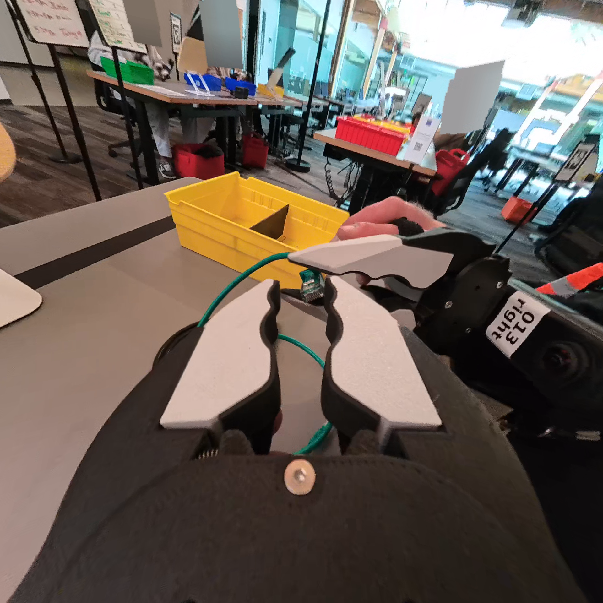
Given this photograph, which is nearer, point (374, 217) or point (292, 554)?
point (292, 554)

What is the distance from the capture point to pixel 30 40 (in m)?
0.966

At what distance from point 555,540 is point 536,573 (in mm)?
260

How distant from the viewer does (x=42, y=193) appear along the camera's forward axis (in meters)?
1.848

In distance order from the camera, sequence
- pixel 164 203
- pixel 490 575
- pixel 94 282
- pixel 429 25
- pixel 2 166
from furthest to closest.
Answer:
pixel 429 25, pixel 164 203, pixel 94 282, pixel 2 166, pixel 490 575

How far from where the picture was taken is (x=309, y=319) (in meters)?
0.421

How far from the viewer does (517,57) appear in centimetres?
468.7

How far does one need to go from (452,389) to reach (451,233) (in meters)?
0.112

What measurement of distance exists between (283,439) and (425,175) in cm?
171.8

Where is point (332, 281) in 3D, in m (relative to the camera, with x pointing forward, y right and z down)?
(0.118, 0.015, -0.009)

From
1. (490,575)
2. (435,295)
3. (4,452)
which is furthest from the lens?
(4,452)

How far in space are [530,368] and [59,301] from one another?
1.688 ft

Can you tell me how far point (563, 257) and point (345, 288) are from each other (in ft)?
8.568

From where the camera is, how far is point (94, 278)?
395mm

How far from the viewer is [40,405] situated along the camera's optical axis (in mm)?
257

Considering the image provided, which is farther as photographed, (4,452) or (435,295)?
(4,452)

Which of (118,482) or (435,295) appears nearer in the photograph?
(118,482)

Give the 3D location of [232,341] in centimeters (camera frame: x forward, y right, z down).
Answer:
(8.6, -2.3, 1.4)

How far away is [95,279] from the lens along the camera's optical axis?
0.394 m

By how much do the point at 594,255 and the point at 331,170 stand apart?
10.658 feet

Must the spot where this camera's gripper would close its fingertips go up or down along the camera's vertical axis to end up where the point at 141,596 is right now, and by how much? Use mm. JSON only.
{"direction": "down", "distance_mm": 53}

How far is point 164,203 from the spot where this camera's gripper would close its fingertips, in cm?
62.5

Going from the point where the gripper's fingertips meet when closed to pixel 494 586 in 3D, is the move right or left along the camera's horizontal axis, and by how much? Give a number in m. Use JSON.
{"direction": "right", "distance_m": 0.028}

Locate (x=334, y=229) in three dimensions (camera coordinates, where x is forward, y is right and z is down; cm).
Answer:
(55.1, 7.2, -15.7)

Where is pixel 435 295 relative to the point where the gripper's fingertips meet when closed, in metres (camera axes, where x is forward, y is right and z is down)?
(0.035, 0.094, 0.007)

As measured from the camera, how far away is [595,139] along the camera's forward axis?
2.247 meters

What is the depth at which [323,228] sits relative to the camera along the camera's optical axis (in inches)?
22.13
